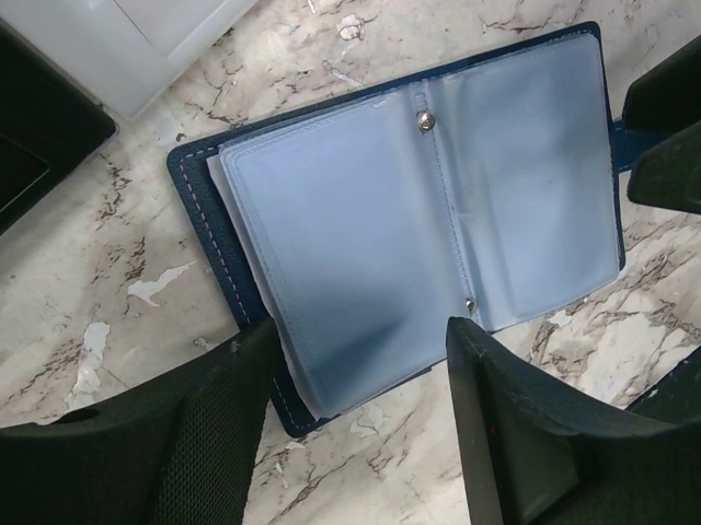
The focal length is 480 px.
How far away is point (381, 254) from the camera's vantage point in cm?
15.7

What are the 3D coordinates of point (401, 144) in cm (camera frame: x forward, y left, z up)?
(15.4, -1.7, 3.8)

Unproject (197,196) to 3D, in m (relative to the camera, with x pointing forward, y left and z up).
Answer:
(0.137, 0.043, 0.019)

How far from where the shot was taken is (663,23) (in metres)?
0.18

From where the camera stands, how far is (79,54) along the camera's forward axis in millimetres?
90

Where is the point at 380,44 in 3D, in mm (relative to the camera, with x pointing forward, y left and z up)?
(151, -10, 70)

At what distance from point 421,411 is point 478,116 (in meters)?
0.12

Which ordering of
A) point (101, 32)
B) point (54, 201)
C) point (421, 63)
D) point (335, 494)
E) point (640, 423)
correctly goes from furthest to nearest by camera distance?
point (335, 494) → point (421, 63) → point (54, 201) → point (101, 32) → point (640, 423)

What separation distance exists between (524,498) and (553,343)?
0.489 ft

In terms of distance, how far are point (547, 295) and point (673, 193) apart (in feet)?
0.26

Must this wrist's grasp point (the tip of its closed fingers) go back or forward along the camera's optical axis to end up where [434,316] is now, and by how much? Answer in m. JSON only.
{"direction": "forward", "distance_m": 0.021}

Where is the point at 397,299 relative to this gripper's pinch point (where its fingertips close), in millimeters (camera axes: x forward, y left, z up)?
(14, -13, 8)

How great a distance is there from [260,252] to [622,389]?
0.20 meters

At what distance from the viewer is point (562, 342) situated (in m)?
0.21

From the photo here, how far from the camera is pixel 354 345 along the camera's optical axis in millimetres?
160

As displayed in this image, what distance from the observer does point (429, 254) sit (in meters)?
0.16

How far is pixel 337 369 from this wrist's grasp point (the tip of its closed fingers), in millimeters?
21

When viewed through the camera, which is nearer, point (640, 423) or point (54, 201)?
point (640, 423)

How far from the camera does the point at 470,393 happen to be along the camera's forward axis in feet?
0.36

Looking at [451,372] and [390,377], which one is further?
[390,377]

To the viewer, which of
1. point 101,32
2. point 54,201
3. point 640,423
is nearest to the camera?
point 640,423

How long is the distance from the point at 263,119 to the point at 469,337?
8.4 cm

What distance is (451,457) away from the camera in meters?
0.20

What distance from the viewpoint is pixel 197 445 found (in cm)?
8.5

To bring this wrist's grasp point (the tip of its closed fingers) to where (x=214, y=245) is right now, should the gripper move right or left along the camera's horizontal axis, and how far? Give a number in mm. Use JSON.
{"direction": "left", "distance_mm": 43}

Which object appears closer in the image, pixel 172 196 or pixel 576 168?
pixel 172 196

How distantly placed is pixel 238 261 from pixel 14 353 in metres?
0.07
